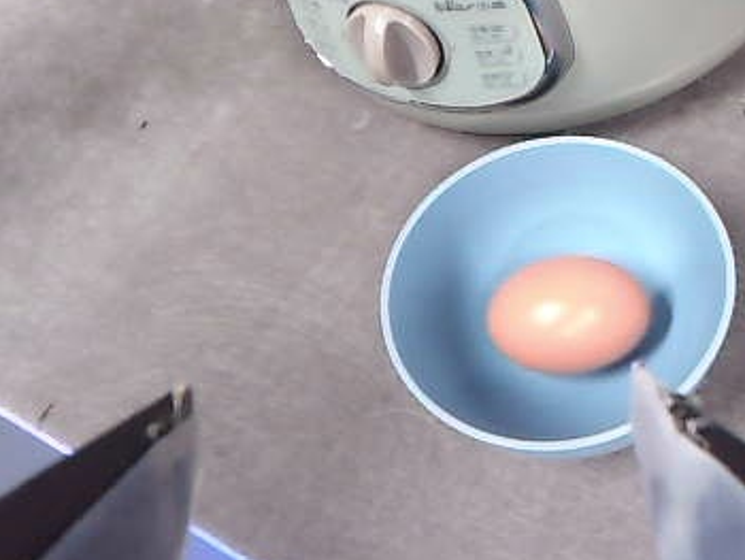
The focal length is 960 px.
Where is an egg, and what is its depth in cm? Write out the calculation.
Location: (569, 314)
Opposite edges: (488, 315), (650, 315)
Size in the image = 650 - 488 = 162 px
True size ≈ 5.8 cm
Depth = focal length · true size / size in the image = 960 · 5.8 / 162 = 34.4 cm
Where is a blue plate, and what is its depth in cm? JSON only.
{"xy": [550, 196], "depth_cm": 37.2}
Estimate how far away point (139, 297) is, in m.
0.44
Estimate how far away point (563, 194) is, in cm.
37.1
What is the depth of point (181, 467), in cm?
11.9
